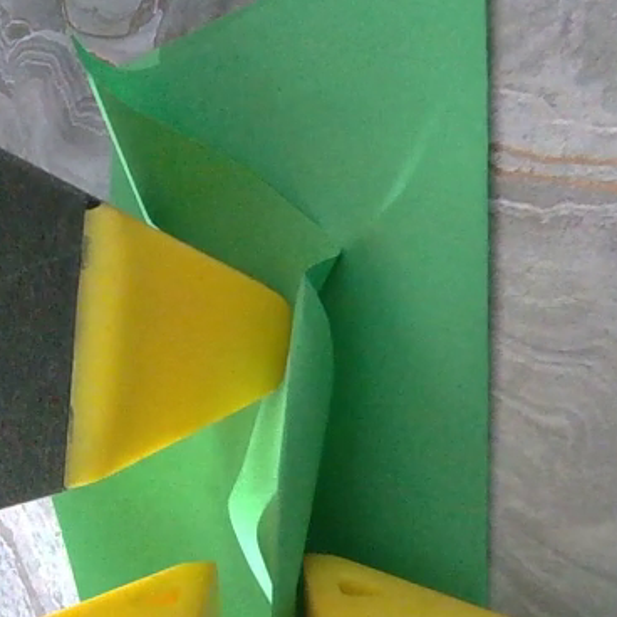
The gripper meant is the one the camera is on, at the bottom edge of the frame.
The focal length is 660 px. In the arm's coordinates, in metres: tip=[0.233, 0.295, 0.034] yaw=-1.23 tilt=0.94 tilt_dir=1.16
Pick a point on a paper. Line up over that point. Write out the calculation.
Paper: pixel (418, 193)
Going straight down, the gripper lands at: (336, 571)
Gap right in the image ≈ 0.019 m
Gap up in the image ≈ 0.058 m
Image right, in the arm's axes = (cos(yaw), sin(yaw)) = (cos(-1.23), sin(-1.23)) = (0.334, -0.942)
Image up, in the arm's axes = (-sin(yaw), cos(yaw)) = (0.942, 0.334)
Move = gap right × image right + gap up × image up = 0.019 × (0.334, -0.942) + 0.058 × (0.942, 0.334) = (0.061, 0.001) m
Target = tip + move = (0.233, 0.295) + (0.061, 0.001) = (0.294, 0.296) m
Length of the move = √(0.061² + 0.001²) = 0.061 m
Lined up before moving (within 0.02 m)? 0.061 ≥ 0.02, so no
